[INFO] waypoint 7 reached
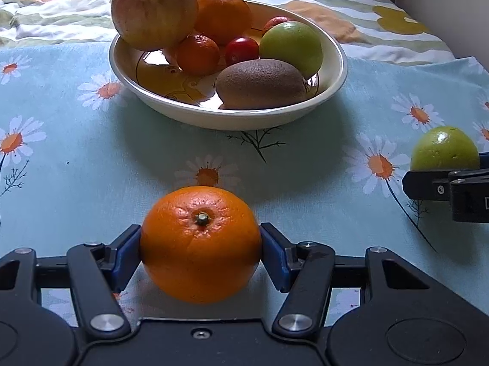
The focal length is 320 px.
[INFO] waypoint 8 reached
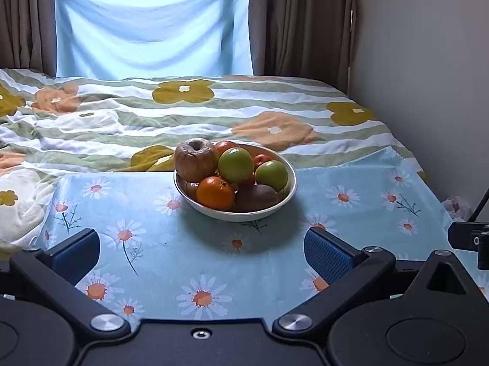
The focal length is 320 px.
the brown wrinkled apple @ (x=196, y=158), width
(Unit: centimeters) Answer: That'd be about 6.7 cm.
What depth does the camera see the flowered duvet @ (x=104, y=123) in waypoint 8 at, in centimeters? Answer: Estimated at 113.4 cm.
